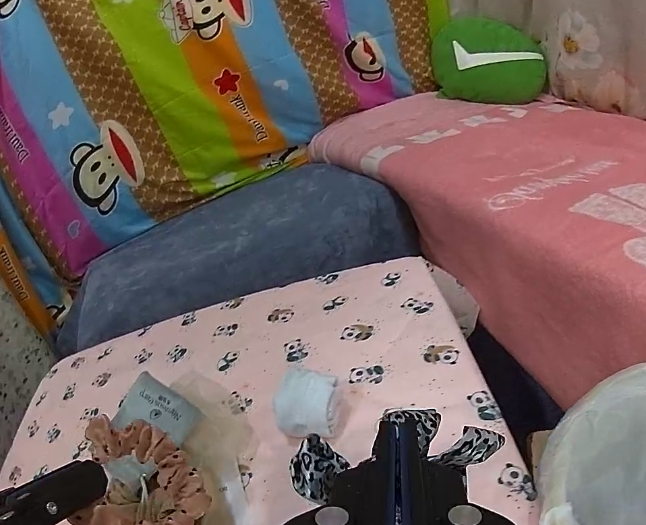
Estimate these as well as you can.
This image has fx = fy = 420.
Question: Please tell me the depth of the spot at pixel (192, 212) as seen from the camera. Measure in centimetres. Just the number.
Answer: 107.5

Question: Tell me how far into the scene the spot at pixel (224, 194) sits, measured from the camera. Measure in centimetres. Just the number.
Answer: 111.6

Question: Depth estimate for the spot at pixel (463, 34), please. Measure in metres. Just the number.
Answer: 1.107

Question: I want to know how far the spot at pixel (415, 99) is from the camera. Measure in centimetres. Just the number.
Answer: 118.8

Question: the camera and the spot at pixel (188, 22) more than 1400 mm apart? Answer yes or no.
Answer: No.

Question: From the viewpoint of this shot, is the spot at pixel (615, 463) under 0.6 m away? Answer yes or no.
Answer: Yes.

